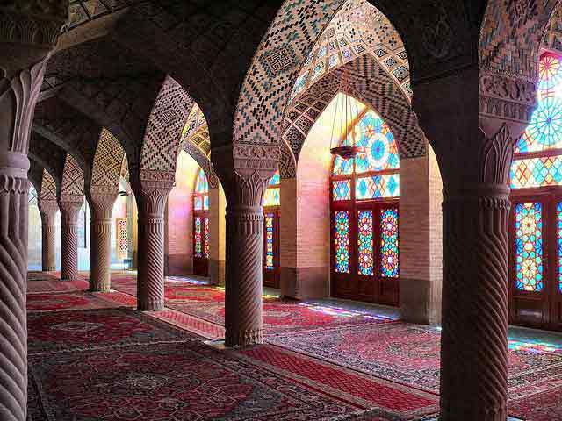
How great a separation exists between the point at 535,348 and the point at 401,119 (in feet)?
13.2

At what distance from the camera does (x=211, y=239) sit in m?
14.9

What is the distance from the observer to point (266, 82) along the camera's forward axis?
657 centimetres

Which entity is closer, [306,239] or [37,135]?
[306,239]

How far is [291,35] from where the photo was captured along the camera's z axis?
6219 mm

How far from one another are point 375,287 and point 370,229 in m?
1.13

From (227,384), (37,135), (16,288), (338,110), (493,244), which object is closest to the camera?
(16,288)

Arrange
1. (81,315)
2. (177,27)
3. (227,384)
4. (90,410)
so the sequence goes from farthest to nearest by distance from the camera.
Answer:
(81,315), (177,27), (227,384), (90,410)

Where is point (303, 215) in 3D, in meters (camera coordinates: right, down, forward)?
(0.46, 0.10, 11.59)

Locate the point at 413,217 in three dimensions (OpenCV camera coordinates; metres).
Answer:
(2.10, 0.12, 8.88)

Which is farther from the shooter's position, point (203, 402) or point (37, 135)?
point (37, 135)

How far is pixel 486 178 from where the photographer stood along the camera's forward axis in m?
3.60

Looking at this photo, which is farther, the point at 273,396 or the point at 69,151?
the point at 69,151

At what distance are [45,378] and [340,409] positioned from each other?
2.82m

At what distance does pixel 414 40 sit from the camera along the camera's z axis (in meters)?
3.93

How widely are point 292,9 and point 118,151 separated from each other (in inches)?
309

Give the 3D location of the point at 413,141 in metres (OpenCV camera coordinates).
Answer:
(2.10, -1.10, 8.88)

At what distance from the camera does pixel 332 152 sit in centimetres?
890

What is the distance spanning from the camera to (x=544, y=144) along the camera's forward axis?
7.90 meters

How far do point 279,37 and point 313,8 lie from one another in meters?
0.50

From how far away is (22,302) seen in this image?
2934 millimetres

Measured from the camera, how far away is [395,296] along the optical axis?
1029 cm

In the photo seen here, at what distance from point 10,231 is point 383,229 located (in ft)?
27.5
